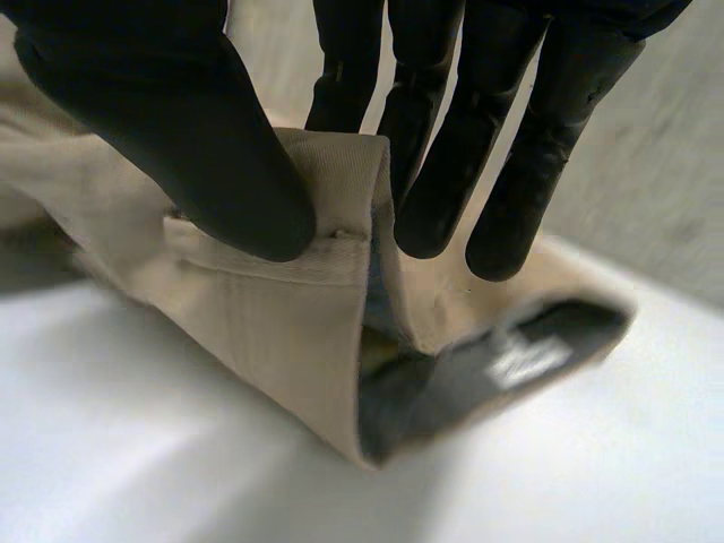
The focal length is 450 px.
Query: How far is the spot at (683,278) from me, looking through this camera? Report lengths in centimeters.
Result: 53.1cm
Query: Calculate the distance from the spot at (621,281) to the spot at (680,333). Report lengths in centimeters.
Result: 11.0cm
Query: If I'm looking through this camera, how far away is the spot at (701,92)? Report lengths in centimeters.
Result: 48.0cm
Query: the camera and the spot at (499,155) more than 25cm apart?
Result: Yep
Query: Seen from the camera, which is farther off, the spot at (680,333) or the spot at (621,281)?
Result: The spot at (621,281)
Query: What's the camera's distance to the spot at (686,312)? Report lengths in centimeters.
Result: 48.2cm
